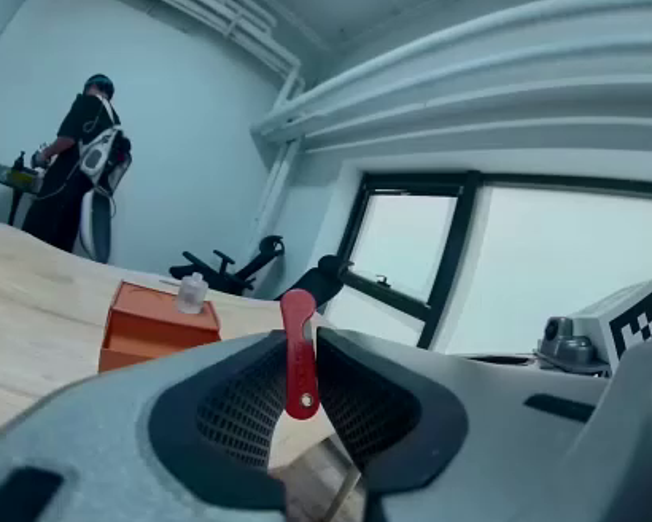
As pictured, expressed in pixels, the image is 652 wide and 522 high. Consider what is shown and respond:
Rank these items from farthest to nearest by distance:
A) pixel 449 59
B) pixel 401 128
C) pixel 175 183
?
pixel 175 183 > pixel 401 128 > pixel 449 59

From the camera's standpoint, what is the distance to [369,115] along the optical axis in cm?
151.2

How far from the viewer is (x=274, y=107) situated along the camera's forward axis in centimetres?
190.2

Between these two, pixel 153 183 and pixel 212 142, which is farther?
pixel 212 142

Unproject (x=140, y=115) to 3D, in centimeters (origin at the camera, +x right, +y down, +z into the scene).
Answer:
(-163.5, -124.1, 149.5)

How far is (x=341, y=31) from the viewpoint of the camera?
5.936 feet

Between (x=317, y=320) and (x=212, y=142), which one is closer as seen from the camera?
(x=317, y=320)

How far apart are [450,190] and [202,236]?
2.177 m

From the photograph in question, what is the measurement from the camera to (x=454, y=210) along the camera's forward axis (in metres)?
1.368

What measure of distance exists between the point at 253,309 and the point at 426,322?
3.158ft

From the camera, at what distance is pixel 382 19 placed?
5.147 feet

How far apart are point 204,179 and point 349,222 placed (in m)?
1.455

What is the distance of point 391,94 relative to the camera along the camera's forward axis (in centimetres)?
116.8

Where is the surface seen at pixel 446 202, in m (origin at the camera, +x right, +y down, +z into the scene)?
(0.791, -0.353, 1.488)

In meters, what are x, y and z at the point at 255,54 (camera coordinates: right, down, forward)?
(-0.667, -2.051, 1.791)

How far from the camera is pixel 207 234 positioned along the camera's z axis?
2229 millimetres

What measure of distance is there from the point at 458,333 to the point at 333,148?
1.680 m

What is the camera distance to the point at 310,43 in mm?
1966

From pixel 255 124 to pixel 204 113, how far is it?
53.8cm

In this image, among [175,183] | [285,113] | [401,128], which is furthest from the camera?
[175,183]

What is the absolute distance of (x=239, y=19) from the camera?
1378 mm

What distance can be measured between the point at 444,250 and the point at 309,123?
1.395m

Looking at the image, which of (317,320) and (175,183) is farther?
(175,183)
